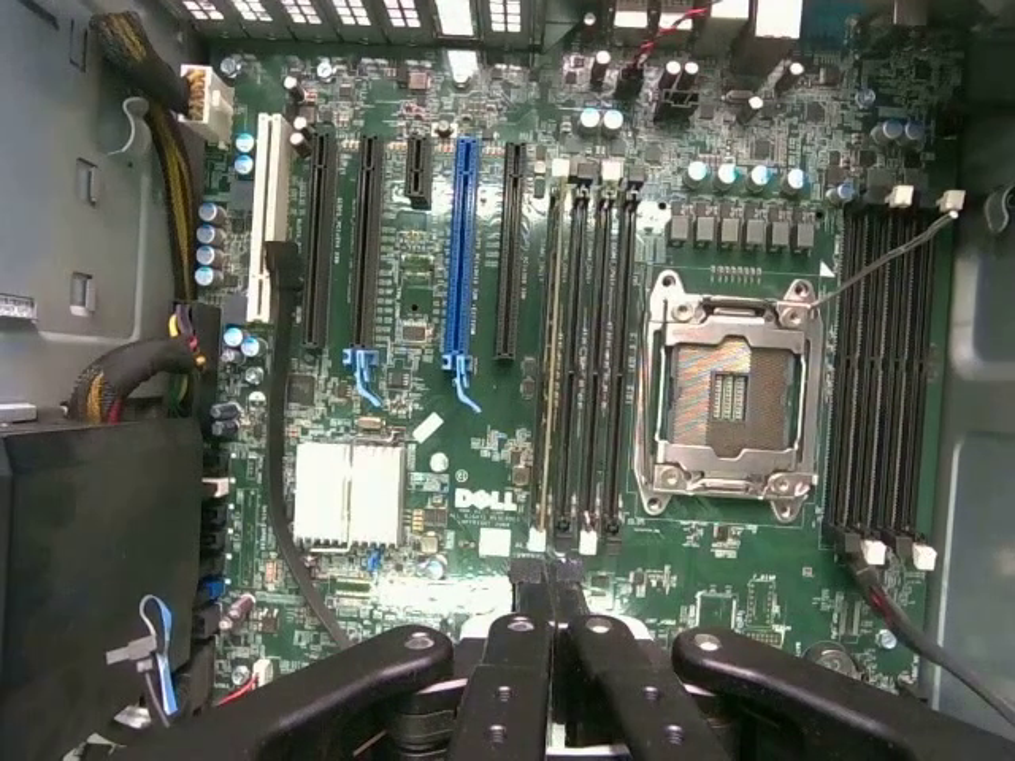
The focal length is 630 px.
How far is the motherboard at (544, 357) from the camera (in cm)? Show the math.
Actual size: about 30.5 cm
Endpoints: (222, 357), (941, 357)
Size in the image = 941 - 222 = 719 px
Distance = focal length * actual size / size in the image = 630 * 30.5 / 719 = 26.7 cm
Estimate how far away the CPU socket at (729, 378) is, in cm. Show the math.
Actual size: about 8.5 cm
Endpoints: (723, 497), (734, 296)
Size in the image = sqrt((734 - 723)^2 + (497 - 296)^2) = 201 px
Distance = focal length * actual size / size in the image = 630 * 8.5 / 201 = 26.6 cm
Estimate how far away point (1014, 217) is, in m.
0.239
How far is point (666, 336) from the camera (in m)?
0.261
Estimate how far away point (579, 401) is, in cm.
26.6
